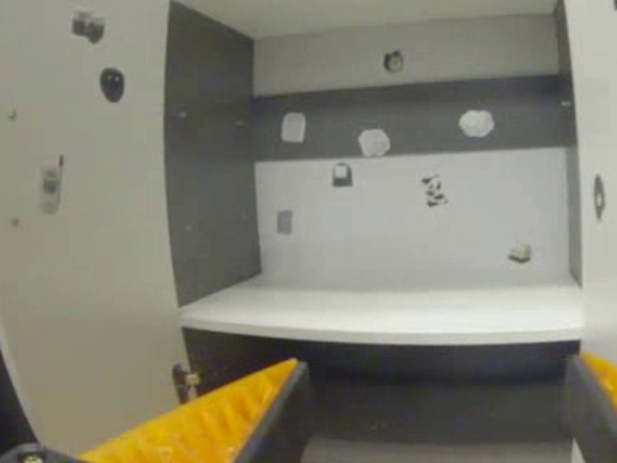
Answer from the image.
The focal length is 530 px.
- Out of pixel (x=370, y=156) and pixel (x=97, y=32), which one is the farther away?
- Pixel (x=370, y=156).
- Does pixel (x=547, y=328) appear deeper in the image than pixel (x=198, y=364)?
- No.
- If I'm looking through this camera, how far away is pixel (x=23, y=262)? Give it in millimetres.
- 407 millimeters.
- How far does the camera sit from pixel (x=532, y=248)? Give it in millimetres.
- 738 millimeters.
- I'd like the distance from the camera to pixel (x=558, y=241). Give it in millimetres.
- 722 millimeters.
